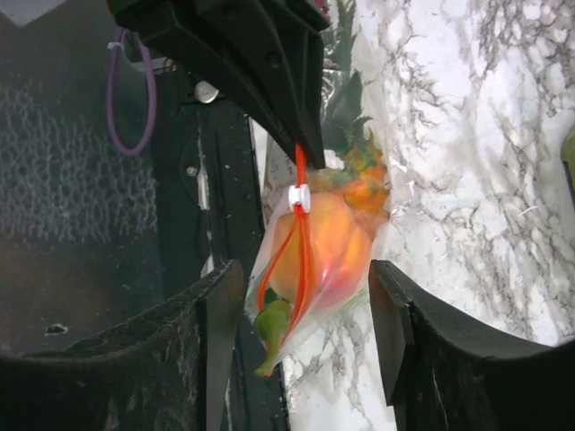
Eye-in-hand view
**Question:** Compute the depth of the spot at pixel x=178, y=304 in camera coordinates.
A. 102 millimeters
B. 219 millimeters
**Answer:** A. 102 millimeters

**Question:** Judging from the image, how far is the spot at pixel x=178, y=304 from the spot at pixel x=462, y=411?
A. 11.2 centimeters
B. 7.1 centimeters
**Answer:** B. 7.1 centimeters

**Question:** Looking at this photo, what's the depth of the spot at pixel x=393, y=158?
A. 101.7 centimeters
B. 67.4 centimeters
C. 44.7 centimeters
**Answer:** C. 44.7 centimeters

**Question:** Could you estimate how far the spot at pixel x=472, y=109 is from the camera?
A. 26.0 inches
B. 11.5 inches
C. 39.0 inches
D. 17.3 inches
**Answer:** D. 17.3 inches

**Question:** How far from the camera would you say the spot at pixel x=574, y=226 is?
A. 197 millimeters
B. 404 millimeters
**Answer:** B. 404 millimeters

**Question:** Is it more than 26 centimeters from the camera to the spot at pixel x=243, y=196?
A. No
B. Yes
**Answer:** B. Yes

